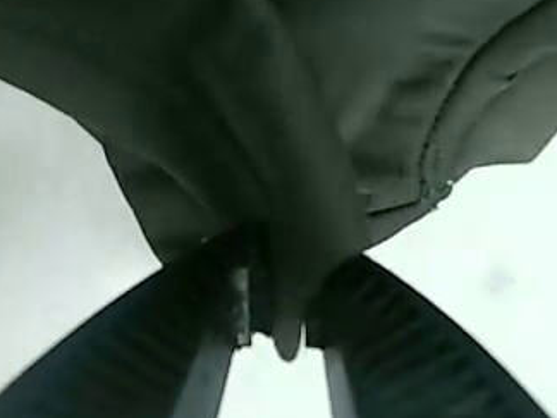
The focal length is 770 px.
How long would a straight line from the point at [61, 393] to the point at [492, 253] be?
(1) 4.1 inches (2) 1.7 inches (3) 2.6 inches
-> 1
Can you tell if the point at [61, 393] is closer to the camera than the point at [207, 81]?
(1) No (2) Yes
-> 2
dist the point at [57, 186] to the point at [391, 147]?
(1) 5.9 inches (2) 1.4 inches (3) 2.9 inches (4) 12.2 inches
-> 3
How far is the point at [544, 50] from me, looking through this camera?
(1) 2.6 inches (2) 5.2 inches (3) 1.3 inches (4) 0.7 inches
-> 2
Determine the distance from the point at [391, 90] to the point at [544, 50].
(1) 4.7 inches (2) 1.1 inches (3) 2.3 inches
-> 2
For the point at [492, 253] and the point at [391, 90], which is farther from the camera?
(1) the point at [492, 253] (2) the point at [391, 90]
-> 1
